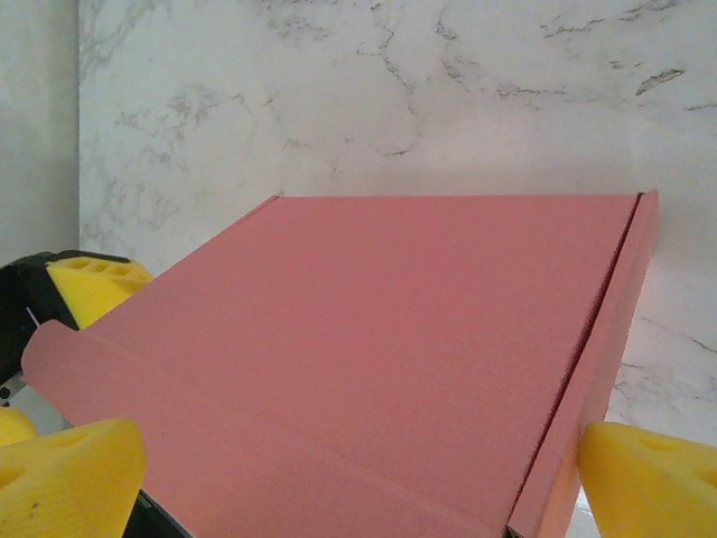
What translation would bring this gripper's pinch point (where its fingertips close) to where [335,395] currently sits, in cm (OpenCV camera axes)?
(-0.6, -0.5, 1.8)

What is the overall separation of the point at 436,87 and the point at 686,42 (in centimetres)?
10.3

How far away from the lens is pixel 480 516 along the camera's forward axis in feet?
0.26

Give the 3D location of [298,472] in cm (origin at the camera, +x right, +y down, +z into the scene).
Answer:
(-1.3, 4.4, 9.6)

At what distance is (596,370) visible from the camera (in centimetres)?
9.8

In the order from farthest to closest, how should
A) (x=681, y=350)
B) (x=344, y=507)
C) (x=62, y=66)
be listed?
(x=62, y=66), (x=681, y=350), (x=344, y=507)

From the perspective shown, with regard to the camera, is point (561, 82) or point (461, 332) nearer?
point (461, 332)

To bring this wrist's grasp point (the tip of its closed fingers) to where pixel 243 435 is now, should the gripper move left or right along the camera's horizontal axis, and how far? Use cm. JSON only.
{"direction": "left", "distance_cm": 2.9}

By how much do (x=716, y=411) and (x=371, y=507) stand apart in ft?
0.45

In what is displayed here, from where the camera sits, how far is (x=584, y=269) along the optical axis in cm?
12.3

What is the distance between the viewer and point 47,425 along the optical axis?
67.8cm

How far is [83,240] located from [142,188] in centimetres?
21.3

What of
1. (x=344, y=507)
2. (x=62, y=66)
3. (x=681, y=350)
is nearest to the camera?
(x=344, y=507)

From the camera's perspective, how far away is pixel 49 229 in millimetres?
658

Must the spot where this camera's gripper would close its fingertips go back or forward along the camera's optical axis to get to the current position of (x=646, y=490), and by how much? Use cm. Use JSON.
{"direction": "back", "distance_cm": 2.0}

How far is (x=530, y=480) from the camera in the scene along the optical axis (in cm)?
8.1

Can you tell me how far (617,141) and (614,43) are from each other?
0.04 metres

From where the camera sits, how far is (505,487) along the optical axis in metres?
0.08

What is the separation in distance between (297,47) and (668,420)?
291 millimetres

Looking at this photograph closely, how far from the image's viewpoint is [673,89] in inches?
6.17

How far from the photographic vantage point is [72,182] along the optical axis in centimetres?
67.4

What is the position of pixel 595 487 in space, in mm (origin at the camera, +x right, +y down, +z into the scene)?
(48, 43, 88)

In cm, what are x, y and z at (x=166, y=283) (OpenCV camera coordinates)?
(-9.1, 0.5, 20.8)

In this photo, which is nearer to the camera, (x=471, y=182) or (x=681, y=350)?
(x=681, y=350)

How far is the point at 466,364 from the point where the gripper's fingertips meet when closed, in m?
0.03

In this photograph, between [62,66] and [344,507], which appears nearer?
[344,507]

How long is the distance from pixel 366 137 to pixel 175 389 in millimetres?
176
